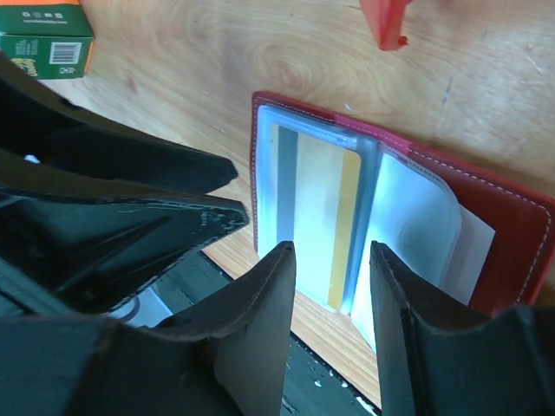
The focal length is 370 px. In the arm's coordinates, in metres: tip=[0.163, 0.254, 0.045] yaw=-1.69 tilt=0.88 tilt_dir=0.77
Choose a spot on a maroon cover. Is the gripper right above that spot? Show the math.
Maroon cover: at (528, 218)
Going straight down, the gripper lands at: (354, 232)
Gap right in the picture ≈ 0.066 m
Gap up in the picture ≈ 0.023 m
Picture right, in the arm's axes = (cos(yaw), sin(yaw)) = (cos(-1.69), sin(-1.69)) = (-0.119, -0.993)
Picture up, in the arm's axes = (-sin(yaw), cos(yaw)) = (0.993, -0.119)
Move = gap right * picture right + gap up * picture up = 0.066 * (-0.119, -0.993) + 0.023 * (0.993, -0.119) = (0.015, -0.068) m
Target = tip + move = (0.163, 0.254) + (0.015, -0.068) = (0.178, 0.186) m
Distance to move = sqrt(0.015^2 + (-0.068)^2) = 0.070 m
Lined up (within 0.02 m)? 0.070 >= 0.02, so no
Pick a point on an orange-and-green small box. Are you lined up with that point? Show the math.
Orange-and-green small box: at (37, 29)
Going straight down, the gripper lands at: (354, 232)
Gap right in the picture ≈ -0.314 m
Gap up in the picture ≈ 0.098 m
Picture right, in the arm's axes = (cos(yaw), sin(yaw)) = (cos(-1.69), sin(-1.69)) = (-0.119, -0.993)
Picture up, in the arm's axes = (-sin(yaw), cos(yaw)) = (0.993, -0.119)
Move = gap right * picture right + gap up * picture up = -0.314 * (-0.119, -0.993) + 0.098 * (0.993, -0.119) = (0.135, 0.300) m
Target = tip + move = (0.163, 0.254) + (0.135, 0.300) = (0.298, 0.554) m
Distance to move = sqrt(0.135^2 + 0.300^2) = 0.329 m
Lined up (within 0.02 m)? 0.329 >= 0.02, so no
